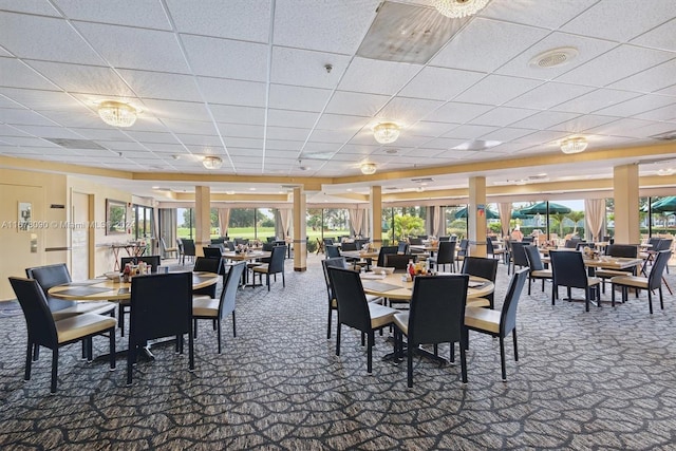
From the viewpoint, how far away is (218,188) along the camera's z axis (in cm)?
1167

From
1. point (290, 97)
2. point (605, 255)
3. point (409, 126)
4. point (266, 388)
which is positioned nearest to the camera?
point (266, 388)

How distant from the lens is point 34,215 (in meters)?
6.68

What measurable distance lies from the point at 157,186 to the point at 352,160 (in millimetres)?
5774

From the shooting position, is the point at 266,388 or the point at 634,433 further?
the point at 266,388

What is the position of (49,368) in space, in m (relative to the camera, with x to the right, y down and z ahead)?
(-2.73, 1.35, 3.30)

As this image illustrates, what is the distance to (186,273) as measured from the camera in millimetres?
3152

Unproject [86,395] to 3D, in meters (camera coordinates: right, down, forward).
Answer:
(-2.01, 1.36, 2.79)

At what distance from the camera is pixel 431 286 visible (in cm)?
282

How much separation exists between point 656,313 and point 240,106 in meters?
6.32

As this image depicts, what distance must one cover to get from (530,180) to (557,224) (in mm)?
3601

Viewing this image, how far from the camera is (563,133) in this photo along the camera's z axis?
521 cm

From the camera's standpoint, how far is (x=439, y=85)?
3371 millimetres

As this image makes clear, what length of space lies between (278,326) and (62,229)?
5647 millimetres

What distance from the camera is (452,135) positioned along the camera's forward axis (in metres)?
5.32

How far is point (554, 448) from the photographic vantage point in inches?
83.6

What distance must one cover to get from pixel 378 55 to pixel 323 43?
48 centimetres

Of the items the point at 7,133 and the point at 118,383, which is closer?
the point at 118,383

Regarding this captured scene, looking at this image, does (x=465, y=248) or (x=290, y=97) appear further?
(x=465, y=248)

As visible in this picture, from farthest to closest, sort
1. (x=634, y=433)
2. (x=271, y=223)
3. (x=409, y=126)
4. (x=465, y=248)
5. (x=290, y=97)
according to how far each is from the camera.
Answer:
(x=271, y=223) > (x=465, y=248) > (x=409, y=126) > (x=290, y=97) > (x=634, y=433)

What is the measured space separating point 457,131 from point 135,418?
4937mm

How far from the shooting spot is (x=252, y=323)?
4742 millimetres

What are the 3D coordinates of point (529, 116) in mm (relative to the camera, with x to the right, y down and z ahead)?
(2432, -1380, 4426)
